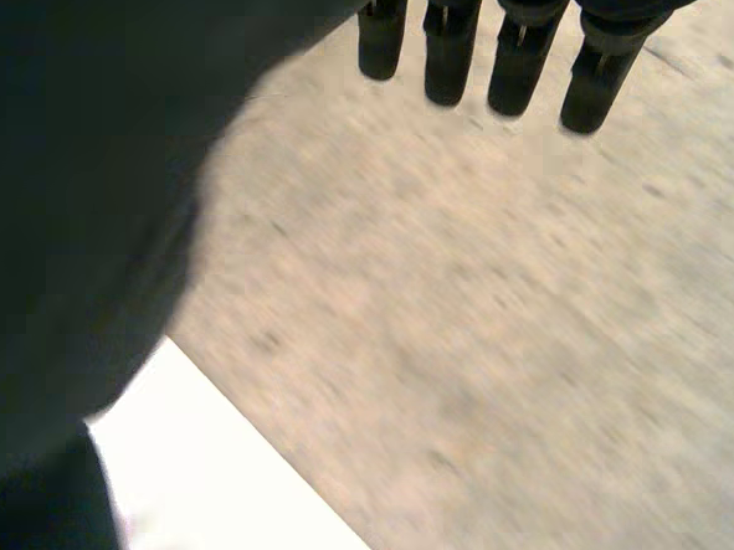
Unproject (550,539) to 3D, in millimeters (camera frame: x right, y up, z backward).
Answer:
(171, -247, -457)

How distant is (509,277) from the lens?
499 millimetres

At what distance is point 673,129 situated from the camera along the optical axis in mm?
497

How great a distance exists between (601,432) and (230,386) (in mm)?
373

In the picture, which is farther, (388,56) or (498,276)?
(498,276)

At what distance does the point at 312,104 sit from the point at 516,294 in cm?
30.7

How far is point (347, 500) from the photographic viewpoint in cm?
48.9

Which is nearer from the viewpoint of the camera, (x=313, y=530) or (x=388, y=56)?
(x=388, y=56)

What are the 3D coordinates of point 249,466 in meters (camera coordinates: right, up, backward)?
(-0.116, -0.189, -0.481)

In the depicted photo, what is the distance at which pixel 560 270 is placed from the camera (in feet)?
1.62

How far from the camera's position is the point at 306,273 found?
1.727 feet

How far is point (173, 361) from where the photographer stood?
52.1 centimetres

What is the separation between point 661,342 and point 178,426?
0.48 metres

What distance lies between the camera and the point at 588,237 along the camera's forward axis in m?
0.49

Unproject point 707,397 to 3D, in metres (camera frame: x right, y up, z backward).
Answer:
(0.315, -0.114, -0.455)

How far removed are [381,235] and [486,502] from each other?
0.28 metres

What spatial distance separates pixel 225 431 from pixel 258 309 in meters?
0.13

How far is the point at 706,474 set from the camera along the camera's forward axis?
0.45 metres

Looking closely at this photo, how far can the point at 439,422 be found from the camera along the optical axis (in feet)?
1.60

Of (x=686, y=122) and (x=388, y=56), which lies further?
(x=686, y=122)

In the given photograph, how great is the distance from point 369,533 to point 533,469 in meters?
0.17
